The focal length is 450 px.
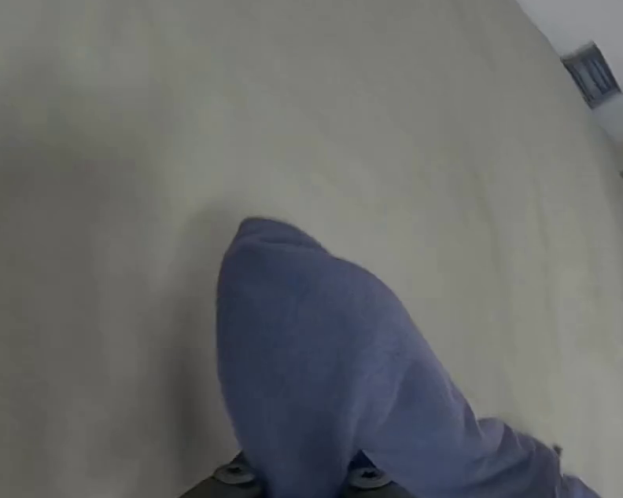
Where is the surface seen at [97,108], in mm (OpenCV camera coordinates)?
(-81, -54, 152)

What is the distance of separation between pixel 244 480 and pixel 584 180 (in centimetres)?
73.8

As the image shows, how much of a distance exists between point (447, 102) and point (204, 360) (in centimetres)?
29.8

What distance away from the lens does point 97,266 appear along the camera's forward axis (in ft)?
0.461

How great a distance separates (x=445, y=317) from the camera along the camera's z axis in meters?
0.266

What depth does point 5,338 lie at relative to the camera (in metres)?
0.115

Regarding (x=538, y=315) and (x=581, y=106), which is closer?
(x=538, y=315)

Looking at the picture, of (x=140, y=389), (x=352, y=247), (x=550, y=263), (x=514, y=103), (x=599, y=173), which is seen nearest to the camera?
(x=140, y=389)

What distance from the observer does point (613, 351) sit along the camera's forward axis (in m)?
0.509

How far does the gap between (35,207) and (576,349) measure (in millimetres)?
484

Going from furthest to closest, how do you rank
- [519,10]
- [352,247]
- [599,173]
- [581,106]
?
[581,106], [519,10], [599,173], [352,247]

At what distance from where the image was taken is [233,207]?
18.3cm

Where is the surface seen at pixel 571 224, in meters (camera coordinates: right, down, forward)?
(0.333, -0.032, 0.513)

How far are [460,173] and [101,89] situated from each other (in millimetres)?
264

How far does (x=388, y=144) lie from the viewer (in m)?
0.273

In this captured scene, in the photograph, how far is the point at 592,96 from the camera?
42.55 inches

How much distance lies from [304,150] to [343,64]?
0.083 meters

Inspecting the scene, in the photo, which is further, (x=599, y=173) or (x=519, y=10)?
(x=519, y=10)

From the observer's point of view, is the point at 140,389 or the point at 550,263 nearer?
the point at 140,389

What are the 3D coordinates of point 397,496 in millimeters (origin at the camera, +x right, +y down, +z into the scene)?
(18, 51, 83)

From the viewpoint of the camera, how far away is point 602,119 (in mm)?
1129

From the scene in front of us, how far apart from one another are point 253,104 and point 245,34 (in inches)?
1.69

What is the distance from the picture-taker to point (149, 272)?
0.153 m
